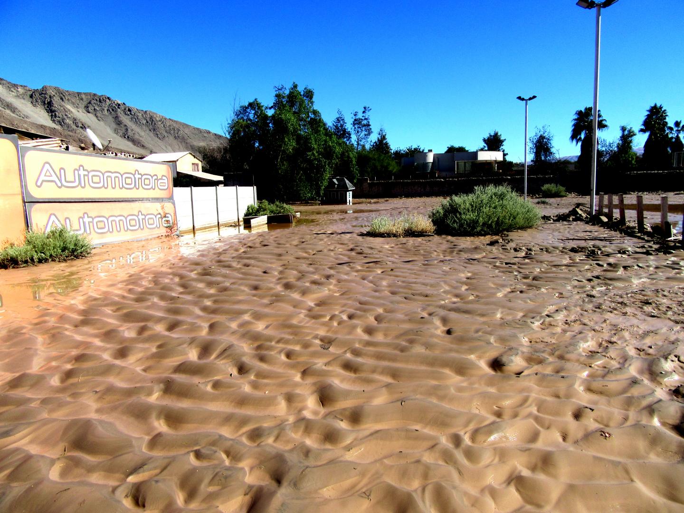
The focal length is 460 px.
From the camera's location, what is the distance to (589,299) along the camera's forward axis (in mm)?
5203

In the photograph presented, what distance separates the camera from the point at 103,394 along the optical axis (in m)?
3.31

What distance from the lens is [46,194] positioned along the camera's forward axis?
1041 centimetres

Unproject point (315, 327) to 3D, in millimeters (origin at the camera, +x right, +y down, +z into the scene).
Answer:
(-261, 691, 4508)

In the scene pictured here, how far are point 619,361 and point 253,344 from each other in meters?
2.95

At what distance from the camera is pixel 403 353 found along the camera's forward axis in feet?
12.3

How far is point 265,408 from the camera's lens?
302 cm

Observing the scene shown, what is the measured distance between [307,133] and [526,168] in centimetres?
1637

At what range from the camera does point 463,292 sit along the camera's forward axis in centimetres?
563

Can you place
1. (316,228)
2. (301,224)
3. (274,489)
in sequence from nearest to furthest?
(274,489), (316,228), (301,224)

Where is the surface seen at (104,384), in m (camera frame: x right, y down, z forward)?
(-1.78, 0.96, 3.47)

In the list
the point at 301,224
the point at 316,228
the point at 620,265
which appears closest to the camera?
the point at 620,265

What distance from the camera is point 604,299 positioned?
5.19 meters

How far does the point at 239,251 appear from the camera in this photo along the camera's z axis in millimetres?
9531

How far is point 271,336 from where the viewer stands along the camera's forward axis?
4316 millimetres

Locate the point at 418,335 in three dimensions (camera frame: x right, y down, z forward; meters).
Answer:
(0.68, 0.71, 4.14)

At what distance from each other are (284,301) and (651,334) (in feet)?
12.0

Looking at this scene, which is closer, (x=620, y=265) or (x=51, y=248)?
(x=620, y=265)

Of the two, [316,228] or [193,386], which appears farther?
[316,228]

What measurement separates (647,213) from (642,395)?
69.0ft

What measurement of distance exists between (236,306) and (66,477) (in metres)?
2.94

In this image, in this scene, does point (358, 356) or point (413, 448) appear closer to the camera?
point (413, 448)

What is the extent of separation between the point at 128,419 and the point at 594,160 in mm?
17438
